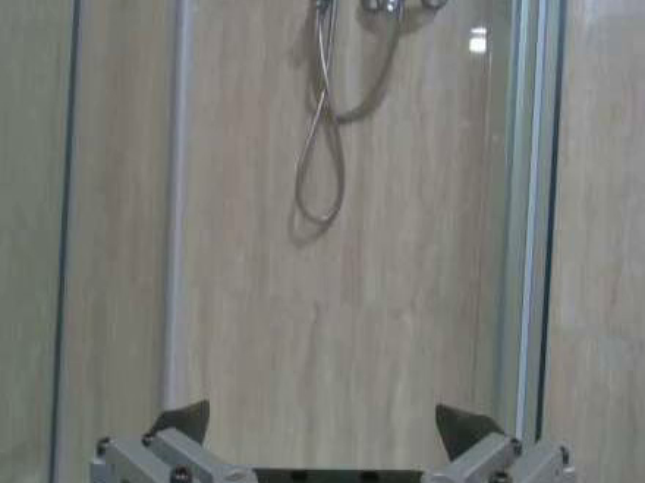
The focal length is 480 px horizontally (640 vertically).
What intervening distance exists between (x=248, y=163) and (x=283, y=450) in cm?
52.7

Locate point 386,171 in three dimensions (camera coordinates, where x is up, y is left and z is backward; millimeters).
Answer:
(122, -148, -1116)

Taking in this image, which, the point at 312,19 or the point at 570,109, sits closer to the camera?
the point at 570,109

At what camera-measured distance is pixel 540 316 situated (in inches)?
27.51

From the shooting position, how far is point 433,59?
1.12m

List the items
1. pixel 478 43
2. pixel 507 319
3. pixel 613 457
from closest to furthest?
pixel 507 319, pixel 613 457, pixel 478 43

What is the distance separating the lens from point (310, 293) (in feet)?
3.69

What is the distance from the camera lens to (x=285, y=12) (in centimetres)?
119.3

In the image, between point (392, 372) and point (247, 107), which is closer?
point (392, 372)

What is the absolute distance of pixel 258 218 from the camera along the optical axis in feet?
3.81

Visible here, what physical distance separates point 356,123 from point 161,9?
1.668 feet

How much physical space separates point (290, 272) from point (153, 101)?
1.453 ft

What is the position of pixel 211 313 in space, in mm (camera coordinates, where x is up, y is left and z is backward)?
(-133, 272, -1162)

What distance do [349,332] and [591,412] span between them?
51.6 cm

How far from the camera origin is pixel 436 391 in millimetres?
1058

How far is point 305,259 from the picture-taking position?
3.716ft

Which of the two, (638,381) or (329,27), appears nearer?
(638,381)

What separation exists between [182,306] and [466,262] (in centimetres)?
68.5

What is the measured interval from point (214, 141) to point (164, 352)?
0.42 meters

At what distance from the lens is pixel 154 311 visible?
3.686 feet

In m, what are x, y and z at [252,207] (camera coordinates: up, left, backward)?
(0.065, 0.170, -1.165)

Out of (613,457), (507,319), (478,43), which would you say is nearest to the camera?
(507,319)

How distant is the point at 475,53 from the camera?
1100mm
